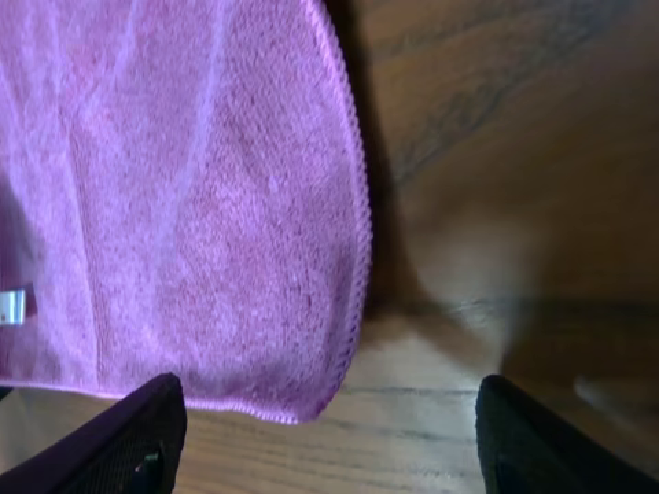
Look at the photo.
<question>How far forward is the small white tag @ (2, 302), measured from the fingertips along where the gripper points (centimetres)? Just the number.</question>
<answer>16.9</answer>
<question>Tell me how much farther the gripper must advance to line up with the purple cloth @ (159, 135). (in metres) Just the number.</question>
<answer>0.103</answer>
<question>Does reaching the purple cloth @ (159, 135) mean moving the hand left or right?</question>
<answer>left</answer>
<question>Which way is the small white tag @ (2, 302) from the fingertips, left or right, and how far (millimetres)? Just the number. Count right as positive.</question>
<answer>-208</answer>
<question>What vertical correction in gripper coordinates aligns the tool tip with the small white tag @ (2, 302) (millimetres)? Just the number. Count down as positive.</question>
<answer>80</answer>
